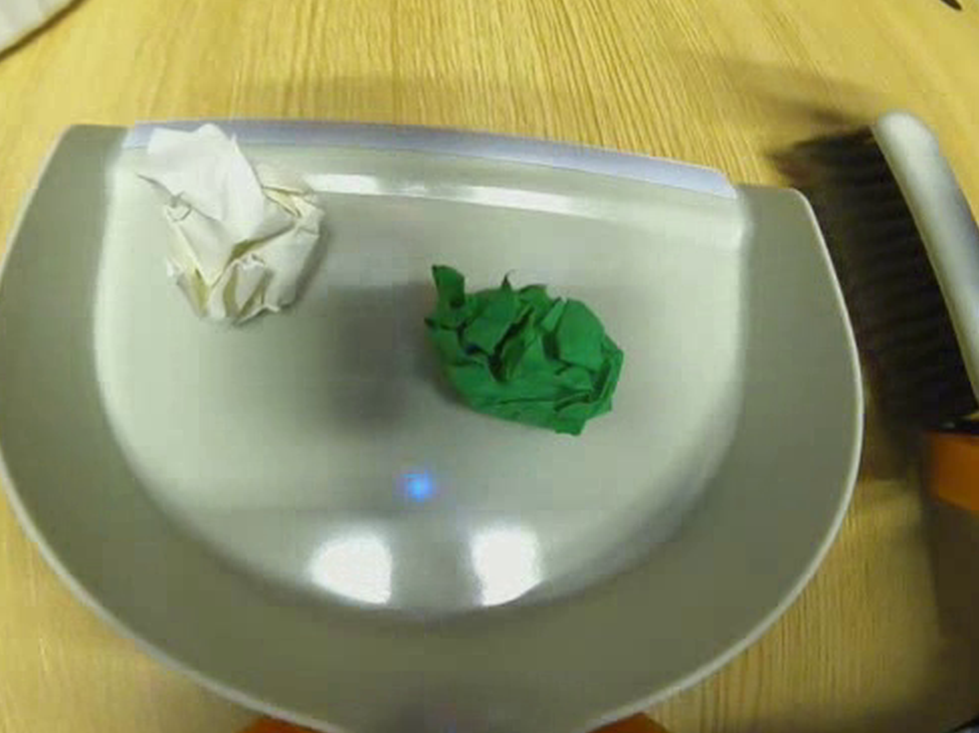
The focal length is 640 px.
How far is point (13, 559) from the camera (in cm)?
15.0
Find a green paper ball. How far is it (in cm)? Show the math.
Position in the image: (527, 352)
Edges: (427, 330), (620, 376)
Apparent size = √((620 − 427)² + (376 − 330)²) = 198 px
Physical size ≈ 4.9 cm
Distance from the camera = focal length × physical size ÷ apparent size = 640 × 4.9 ÷ 198 = 15.8 cm
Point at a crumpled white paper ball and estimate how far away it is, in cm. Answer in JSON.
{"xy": [230, 239], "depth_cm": 14.2}
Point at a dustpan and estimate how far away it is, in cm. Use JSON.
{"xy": [415, 478], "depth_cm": 15.1}
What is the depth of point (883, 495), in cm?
20.0
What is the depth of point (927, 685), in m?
0.187
